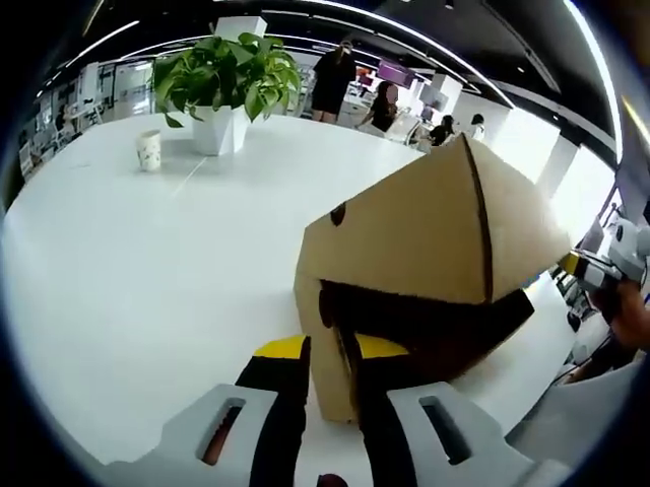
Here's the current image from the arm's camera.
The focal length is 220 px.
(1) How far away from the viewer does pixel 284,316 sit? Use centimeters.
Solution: Roughly 21.4 cm.
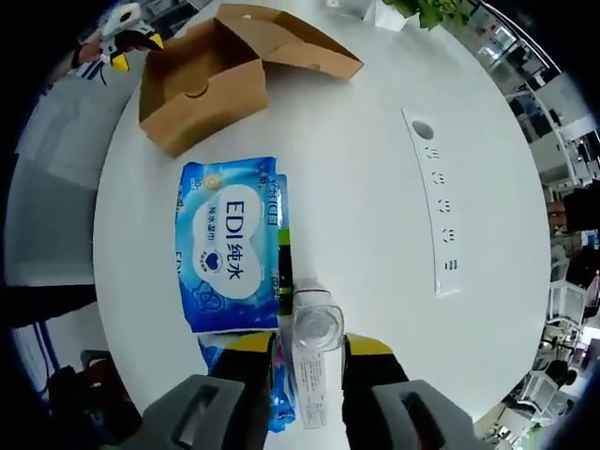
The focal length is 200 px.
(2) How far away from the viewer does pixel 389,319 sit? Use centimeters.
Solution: Roughly 21.7 cm.
